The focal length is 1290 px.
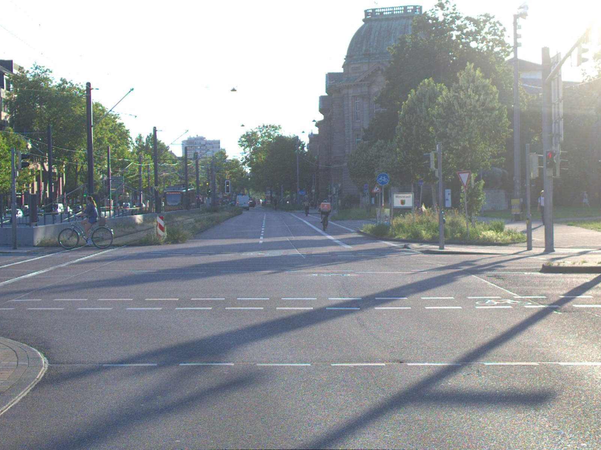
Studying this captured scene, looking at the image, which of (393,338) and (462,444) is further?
(393,338)

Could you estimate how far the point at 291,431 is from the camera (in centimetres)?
860

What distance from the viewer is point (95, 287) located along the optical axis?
74.0 ft

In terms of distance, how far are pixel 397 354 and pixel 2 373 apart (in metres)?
3.93

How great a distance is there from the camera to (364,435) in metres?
8.43

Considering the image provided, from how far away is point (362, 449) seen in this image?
793cm

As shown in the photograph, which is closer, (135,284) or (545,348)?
(545,348)

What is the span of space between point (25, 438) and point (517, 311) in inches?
416

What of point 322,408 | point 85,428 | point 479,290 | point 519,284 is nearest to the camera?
point 85,428

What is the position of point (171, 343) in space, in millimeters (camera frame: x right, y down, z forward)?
(-1386, 1264, 13774)

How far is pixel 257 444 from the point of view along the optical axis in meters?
8.11

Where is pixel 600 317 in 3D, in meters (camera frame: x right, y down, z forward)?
(3.91, 1.20, 16.81)

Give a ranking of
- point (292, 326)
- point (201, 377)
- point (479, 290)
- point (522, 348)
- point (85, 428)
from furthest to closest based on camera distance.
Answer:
point (479, 290) → point (292, 326) → point (522, 348) → point (201, 377) → point (85, 428)

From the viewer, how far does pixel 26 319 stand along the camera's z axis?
16.7m

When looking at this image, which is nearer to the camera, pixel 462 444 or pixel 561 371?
pixel 462 444

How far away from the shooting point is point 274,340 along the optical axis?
14229 mm

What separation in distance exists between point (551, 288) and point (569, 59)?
62.3ft

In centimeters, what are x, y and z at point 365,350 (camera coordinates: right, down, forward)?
(67, 128, 1317)

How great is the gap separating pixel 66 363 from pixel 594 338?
19.5 ft

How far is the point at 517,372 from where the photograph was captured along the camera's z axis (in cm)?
1152

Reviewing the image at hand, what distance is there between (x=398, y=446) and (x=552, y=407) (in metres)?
2.09

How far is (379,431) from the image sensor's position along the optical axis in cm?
859

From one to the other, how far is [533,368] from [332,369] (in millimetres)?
1857
